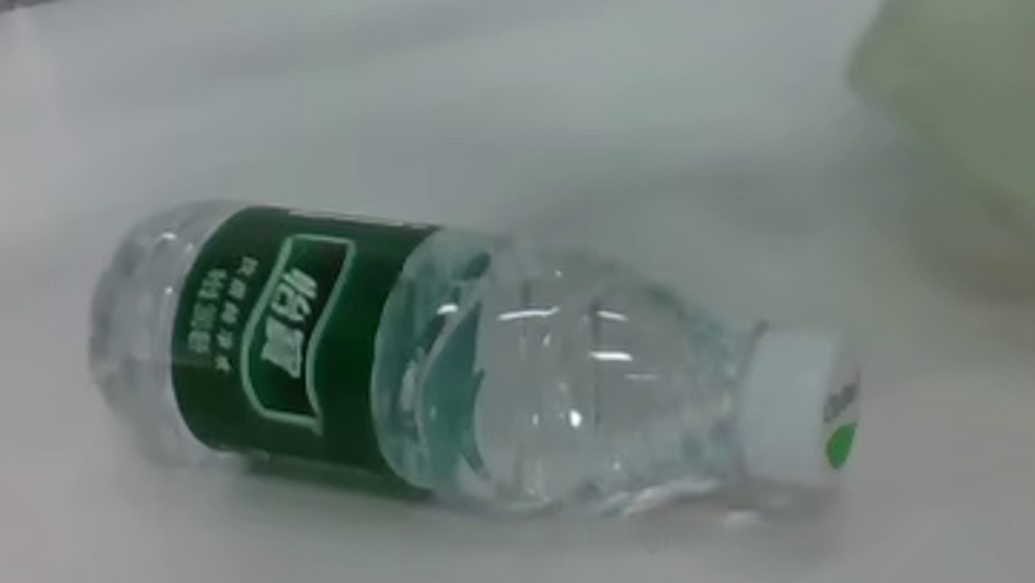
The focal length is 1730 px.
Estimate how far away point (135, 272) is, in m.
0.404
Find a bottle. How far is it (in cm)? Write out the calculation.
Pixel: (461, 364)
Edge pixels: (93, 313), (856, 428)
Span in pixels = √((856 - 93)² + (428 - 313)²) = 772 px
True span ≈ 18.0 cm
Distance from the camera = focal length × true span / span in pixels = 1730 × 18.0 / 772 = 40.3 cm
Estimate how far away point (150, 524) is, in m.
0.403
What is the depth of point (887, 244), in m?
0.499
